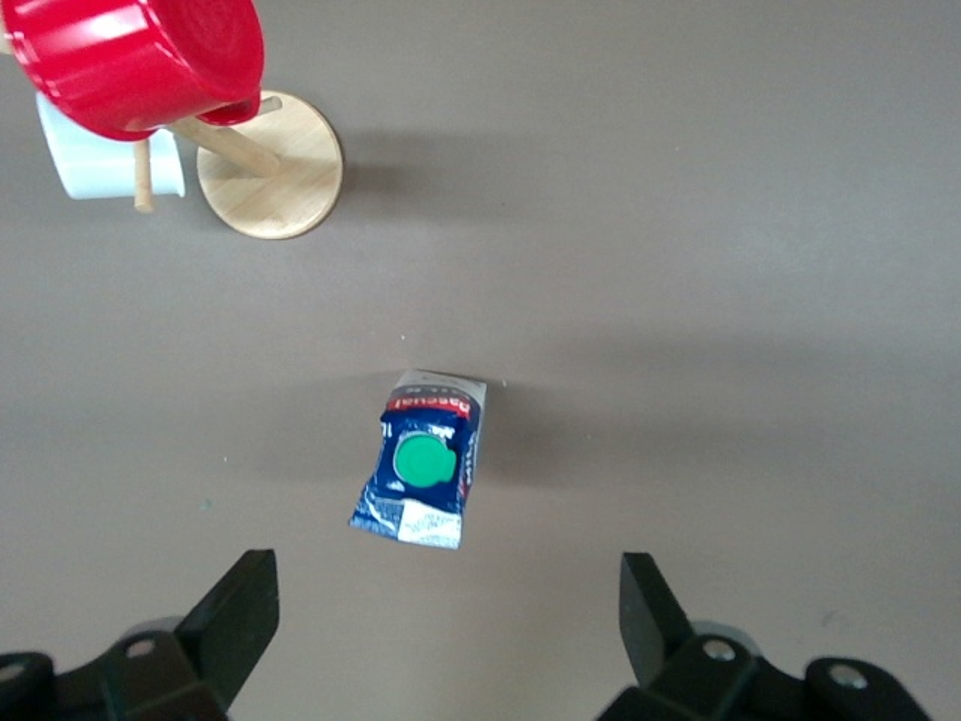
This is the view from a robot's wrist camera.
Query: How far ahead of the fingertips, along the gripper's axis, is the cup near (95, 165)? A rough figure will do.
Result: 8 inches
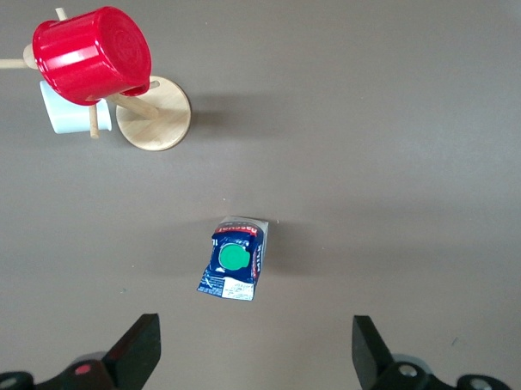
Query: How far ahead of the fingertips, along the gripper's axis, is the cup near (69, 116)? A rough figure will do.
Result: 10 inches
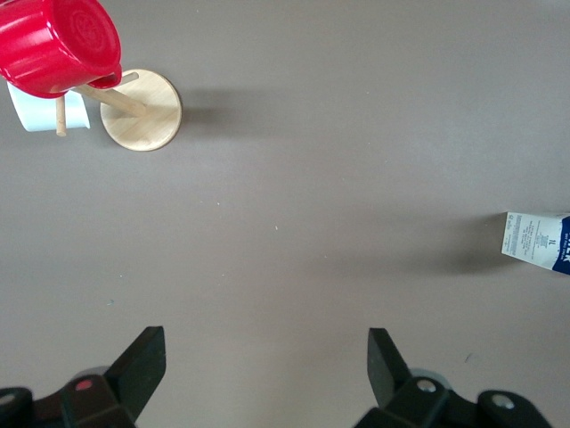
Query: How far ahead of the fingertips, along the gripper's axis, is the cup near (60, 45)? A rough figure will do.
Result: 4 inches
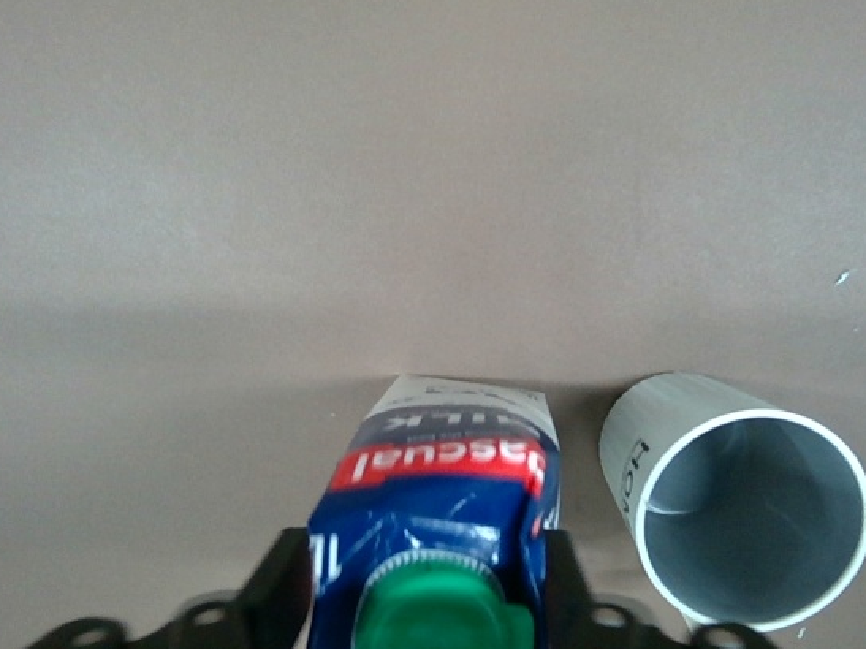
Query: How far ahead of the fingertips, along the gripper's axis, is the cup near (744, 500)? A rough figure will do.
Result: 5 inches
